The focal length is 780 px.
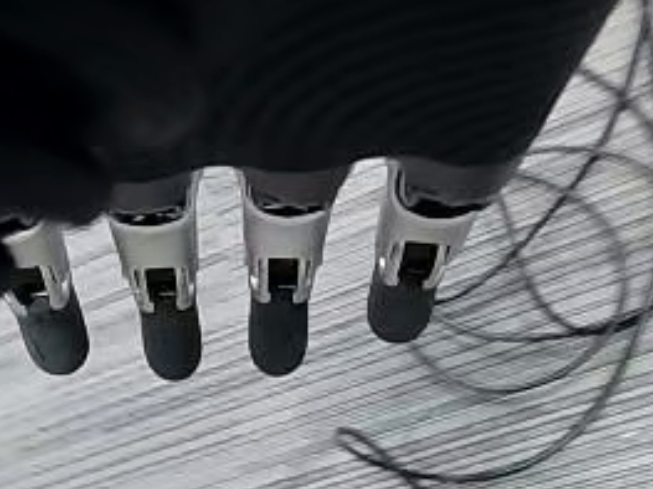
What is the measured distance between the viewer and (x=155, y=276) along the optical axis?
0.159m

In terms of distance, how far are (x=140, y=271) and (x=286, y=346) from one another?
50 millimetres

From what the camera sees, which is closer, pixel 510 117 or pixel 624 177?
pixel 510 117

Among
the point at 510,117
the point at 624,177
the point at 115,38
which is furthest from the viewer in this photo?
the point at 624,177

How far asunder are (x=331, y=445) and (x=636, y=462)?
0.233 metres

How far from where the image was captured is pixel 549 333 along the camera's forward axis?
637 millimetres

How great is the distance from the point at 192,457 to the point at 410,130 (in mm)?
658

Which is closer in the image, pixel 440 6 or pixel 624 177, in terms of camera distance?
pixel 440 6

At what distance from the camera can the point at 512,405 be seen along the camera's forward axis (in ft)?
2.071

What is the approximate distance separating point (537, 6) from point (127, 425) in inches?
28.11

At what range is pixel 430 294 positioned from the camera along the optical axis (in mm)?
175

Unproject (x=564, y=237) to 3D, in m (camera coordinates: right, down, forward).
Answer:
(0.184, -0.002, 0.653)

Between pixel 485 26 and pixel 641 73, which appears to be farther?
pixel 641 73

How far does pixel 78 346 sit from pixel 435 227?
0.396 ft

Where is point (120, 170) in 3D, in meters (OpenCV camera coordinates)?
(-0.019, -0.007, 0.073)

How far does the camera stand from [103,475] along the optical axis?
2.337ft

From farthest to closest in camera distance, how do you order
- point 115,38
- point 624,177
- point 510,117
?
point 624,177
point 510,117
point 115,38

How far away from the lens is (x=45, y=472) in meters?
0.731

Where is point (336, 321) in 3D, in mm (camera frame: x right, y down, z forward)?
(8, 68, 691)

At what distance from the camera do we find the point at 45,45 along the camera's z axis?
50mm

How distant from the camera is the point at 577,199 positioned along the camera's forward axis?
0.658m

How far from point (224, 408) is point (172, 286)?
0.553m

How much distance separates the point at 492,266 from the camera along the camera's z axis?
2.179 feet
